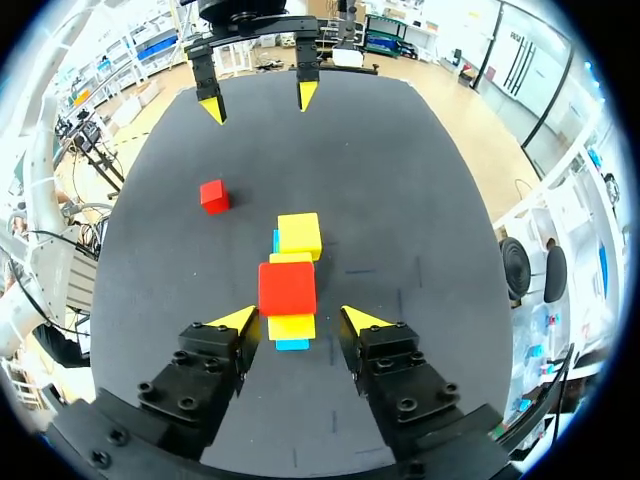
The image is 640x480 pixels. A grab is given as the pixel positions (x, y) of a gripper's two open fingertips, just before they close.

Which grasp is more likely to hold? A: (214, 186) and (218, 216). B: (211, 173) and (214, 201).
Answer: A

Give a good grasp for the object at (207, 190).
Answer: [[199, 206], [235, 194]]

